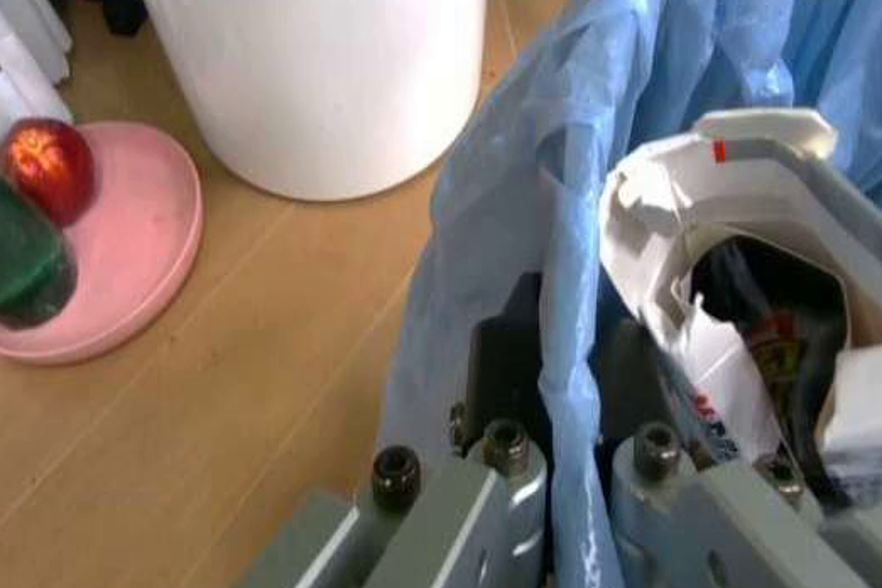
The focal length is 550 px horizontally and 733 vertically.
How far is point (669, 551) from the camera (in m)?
0.09
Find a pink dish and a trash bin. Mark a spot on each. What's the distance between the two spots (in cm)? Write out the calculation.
Pink dish: at (134, 242), depth ≈ 54.1 cm
Trash bin: at (318, 22), depth ≈ 44.8 cm
Offset across the image ≈ 25.0 cm
Depth offset = 54.1 - 44.8 = 9.3 cm
Distance = sqrt(offset across the image^2 + depth offset^2) = sqrt(25.0^2 + 9.3^2) = 26.7 cm
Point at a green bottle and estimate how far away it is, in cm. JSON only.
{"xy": [22, 276], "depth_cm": 47.4}
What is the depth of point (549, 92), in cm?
10.2
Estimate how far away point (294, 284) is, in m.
0.55
